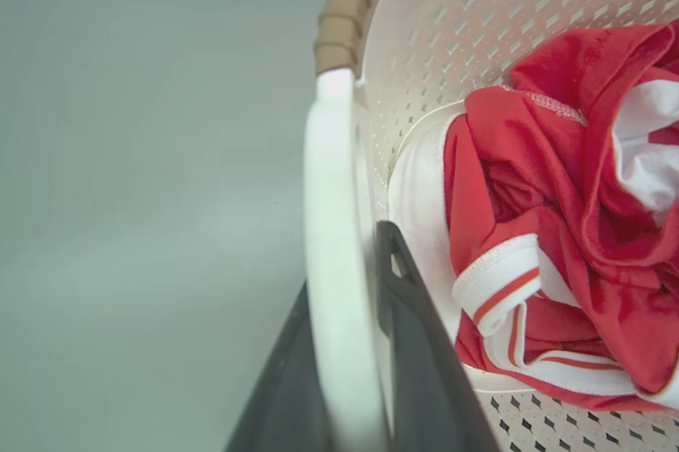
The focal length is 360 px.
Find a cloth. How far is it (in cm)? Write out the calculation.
Pixel: (613, 238)
Endpoints: (607, 29), (607, 408)
Size in pixels = 408 - 29 = 379 px
True size: about 17.1 cm
Distance = focal length * true size / size in pixels = 360 * 17.1 / 379 = 16.2 cm
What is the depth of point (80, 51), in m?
0.341
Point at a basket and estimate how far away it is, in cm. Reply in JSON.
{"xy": [442, 9], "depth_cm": 14.5}
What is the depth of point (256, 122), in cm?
33.9
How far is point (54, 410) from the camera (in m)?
0.294
